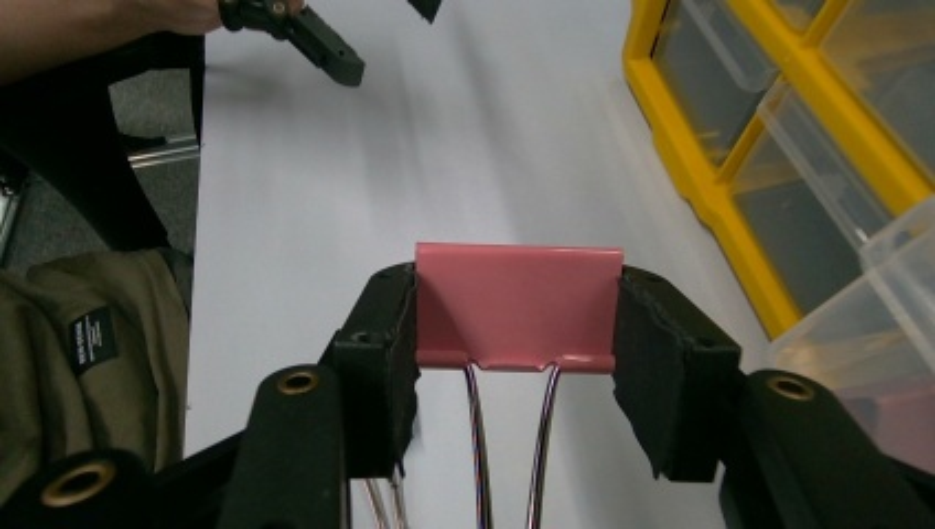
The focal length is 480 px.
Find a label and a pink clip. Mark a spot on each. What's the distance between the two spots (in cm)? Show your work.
Label: pixel (91, 351), depth ≈ 32.9 cm
Pink clip: pixel (517, 303), depth ≈ 9.6 cm
Offset in the image plane ≈ 27.5 cm
Depth offset = 32.9 − 9.6 = 23.3 cm
Straight-line distance = √(offset in the image plane² + depth offset²) = √(27.5² + 23.3²) = 36.0 cm
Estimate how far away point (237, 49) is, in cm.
41.2
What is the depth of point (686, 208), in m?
0.316
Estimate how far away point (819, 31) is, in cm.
20.2
